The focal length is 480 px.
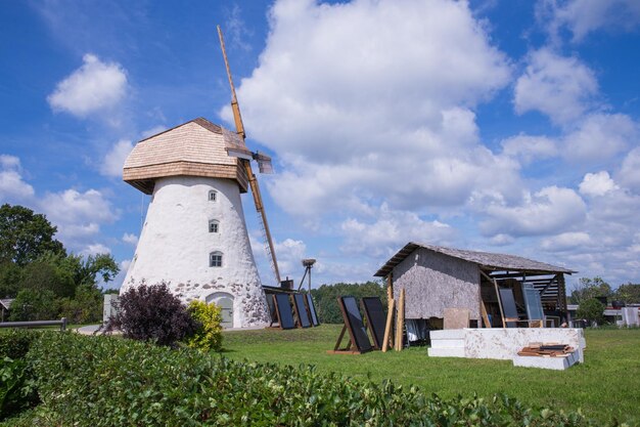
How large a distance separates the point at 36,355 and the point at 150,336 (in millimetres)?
4859

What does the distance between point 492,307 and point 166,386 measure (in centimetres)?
1521

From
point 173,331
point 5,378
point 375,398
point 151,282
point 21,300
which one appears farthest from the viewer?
point 21,300

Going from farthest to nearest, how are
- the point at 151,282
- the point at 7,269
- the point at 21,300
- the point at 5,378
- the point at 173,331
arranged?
the point at 7,269 → the point at 21,300 → the point at 151,282 → the point at 173,331 → the point at 5,378

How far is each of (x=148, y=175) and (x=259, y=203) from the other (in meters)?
7.67

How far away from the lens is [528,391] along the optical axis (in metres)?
7.52

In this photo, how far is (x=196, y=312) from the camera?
15.8m

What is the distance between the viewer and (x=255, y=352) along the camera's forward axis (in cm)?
1532

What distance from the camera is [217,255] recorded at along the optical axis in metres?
27.1

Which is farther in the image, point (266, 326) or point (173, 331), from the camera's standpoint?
point (266, 326)

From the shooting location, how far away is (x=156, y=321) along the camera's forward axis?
44.8 feet

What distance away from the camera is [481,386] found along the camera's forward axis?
8016mm

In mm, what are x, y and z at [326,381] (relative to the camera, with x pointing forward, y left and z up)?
(3654, -50, -1267)

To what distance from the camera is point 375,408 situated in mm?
3062

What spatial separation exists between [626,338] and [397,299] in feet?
28.1

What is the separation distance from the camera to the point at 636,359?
36.0 feet

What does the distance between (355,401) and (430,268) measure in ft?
44.2

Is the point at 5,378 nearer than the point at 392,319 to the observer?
Yes

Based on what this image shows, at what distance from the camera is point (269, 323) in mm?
28125

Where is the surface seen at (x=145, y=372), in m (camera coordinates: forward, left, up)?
(4.82, 1.74, -1.58)

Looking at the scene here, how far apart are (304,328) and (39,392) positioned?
19346mm

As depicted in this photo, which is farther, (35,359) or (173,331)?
(173,331)

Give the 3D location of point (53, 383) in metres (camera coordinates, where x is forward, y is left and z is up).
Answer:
(7.39, 4.07, -2.59)
